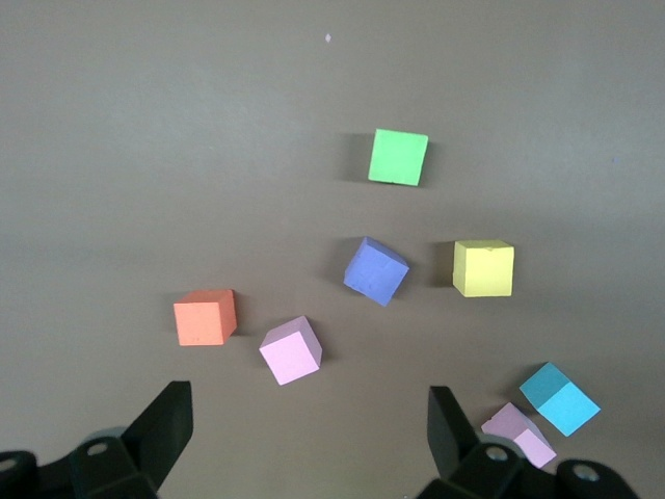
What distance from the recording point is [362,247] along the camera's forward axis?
525mm

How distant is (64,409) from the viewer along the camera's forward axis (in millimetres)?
633

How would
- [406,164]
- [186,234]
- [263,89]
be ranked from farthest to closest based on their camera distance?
[186,234] > [263,89] > [406,164]

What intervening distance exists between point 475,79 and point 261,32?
28.0cm

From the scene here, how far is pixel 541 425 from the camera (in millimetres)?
609

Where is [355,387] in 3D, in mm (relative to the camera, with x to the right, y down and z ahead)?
(30, 201, 607)

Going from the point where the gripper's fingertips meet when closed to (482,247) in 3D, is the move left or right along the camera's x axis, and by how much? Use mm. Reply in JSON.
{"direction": "right", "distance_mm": 196}

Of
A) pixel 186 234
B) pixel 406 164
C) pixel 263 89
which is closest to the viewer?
pixel 406 164

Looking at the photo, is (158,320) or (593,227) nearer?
(593,227)

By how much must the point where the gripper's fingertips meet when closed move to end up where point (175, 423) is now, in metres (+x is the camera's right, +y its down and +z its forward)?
(-0.044, -0.005, -0.028)

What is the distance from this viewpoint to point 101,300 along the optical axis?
0.594 meters

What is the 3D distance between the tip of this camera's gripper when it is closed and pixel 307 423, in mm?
502

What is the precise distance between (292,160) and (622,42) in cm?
43.9

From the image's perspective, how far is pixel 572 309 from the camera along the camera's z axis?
1.868ft

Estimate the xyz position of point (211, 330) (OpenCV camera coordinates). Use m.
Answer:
(-0.165, 0.101, 0.532)

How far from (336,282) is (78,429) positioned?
19.02 inches

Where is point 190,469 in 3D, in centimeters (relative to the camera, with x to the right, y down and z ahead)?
(-23.6, 35.0, 64.9)

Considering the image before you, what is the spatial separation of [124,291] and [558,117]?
64.7 centimetres

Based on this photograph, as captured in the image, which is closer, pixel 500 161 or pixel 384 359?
pixel 500 161

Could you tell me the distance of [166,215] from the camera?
56.4cm

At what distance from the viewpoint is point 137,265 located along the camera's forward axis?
1.904ft

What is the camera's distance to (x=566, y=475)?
3.76 inches

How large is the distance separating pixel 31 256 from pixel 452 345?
62.9cm

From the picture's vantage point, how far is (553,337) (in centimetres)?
57.9

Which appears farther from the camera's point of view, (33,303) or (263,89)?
(33,303)

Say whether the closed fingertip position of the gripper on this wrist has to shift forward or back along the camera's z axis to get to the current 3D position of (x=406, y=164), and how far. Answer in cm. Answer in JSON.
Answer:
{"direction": "forward", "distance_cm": 31.4}

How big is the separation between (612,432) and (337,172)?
1.870 feet
